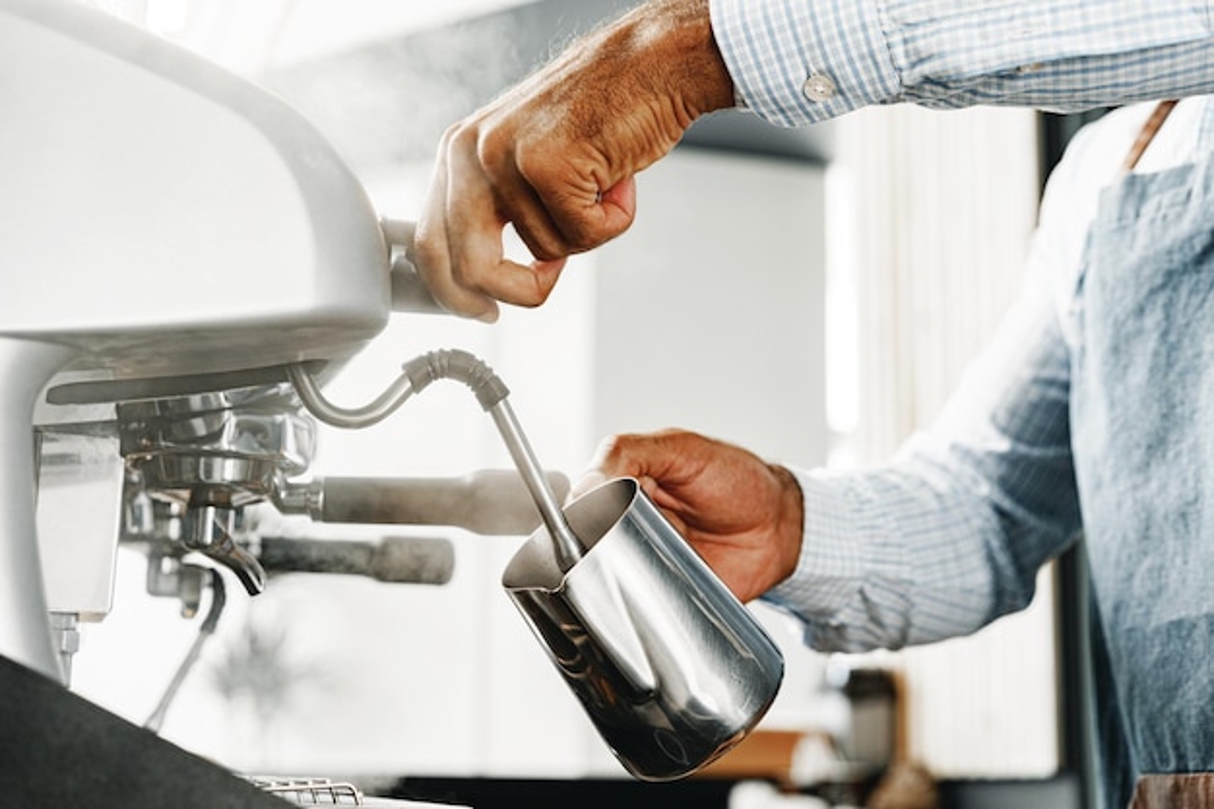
- I want to know how far the spot at 28,55 is from the camera.
- Estimated at 76.2 centimeters.
- What's the z-distance of the steam wand from the camera?
- Close to 83.2 centimeters.
- Guess how far the spot at 191,132 is from the lens.
- Estimated at 77.4 centimeters.
- How far off is the spot at 307,156 from whoever took this picture?
- 79.1 centimeters, roughly.
- distance camera the stainless steel milk pitcher at 646,633
- Maybe 83.4 centimeters.
- If I'm looking through this camera, how far away is the spot at 0,39?
- Looks like 76.1 centimeters.
